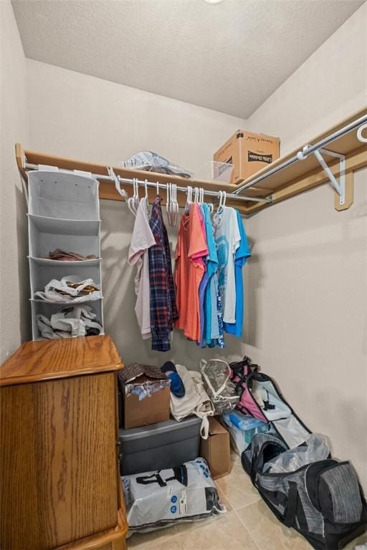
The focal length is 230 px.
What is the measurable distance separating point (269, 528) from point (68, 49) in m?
2.84

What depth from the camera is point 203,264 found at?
1.40m

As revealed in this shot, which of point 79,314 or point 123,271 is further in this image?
point 123,271

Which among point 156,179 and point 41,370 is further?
point 156,179

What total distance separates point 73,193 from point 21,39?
0.96 meters

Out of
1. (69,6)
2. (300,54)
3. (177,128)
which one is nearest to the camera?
(69,6)

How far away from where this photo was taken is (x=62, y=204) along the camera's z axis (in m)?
1.38

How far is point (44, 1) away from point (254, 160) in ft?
4.66

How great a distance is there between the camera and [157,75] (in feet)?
5.33

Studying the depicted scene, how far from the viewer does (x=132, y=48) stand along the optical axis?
1.43m

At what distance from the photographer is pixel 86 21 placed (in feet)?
4.21

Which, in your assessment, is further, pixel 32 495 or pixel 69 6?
pixel 69 6

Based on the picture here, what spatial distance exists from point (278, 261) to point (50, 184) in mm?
1496

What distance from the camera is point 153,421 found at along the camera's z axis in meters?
1.30

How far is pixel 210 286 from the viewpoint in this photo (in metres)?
1.43

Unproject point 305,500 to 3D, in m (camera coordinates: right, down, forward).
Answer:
(0.54, 1.00, 1.04)

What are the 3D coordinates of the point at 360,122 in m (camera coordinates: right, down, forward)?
(0.69, -0.59, 0.91)

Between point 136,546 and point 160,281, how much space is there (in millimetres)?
1217

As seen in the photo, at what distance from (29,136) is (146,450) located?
1.99m

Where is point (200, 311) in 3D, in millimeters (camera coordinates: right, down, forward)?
(101, 222, 1408)

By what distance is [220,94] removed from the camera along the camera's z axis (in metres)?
1.79

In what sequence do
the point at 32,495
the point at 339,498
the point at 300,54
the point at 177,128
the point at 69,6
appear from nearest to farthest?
the point at 32,495, the point at 339,498, the point at 69,6, the point at 300,54, the point at 177,128

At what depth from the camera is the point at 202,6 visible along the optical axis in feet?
3.94
